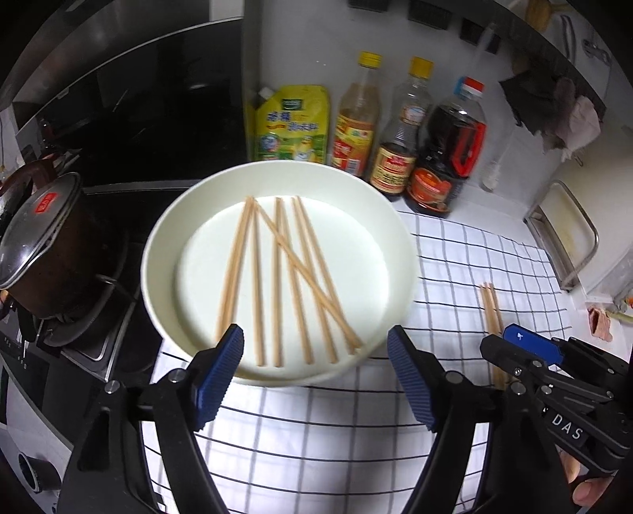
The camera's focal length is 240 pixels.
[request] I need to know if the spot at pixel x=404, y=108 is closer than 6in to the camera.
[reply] No.
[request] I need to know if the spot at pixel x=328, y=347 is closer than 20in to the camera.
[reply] Yes.
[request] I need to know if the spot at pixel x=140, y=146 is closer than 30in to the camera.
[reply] Yes.
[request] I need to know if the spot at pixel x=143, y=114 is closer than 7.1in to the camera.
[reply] No.
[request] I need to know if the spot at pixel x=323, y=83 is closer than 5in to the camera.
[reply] No.
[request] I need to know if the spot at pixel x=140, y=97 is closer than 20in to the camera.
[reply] Yes.
